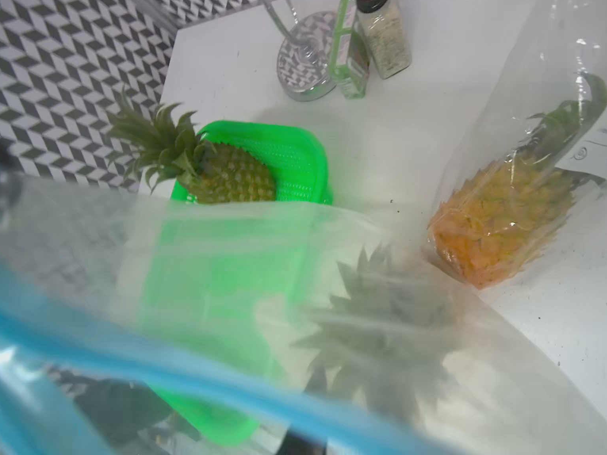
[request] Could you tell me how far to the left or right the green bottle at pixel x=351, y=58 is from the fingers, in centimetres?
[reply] Right 2.5 centimetres.
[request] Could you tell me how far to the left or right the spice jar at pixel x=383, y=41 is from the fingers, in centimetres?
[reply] Right 6.7 centimetres.
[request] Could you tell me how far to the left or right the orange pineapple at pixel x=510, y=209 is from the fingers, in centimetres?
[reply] Right 14.7 centimetres.
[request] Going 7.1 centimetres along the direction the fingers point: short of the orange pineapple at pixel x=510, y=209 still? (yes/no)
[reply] Yes.
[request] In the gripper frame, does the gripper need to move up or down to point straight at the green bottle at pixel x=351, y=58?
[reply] Up.
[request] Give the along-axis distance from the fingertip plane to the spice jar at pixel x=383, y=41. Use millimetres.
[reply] About 358 millimetres.
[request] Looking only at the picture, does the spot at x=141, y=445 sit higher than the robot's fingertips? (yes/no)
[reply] No.
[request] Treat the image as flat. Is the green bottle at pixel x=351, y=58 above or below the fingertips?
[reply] Above.
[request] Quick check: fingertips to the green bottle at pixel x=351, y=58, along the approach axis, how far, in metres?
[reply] About 0.363 metres.
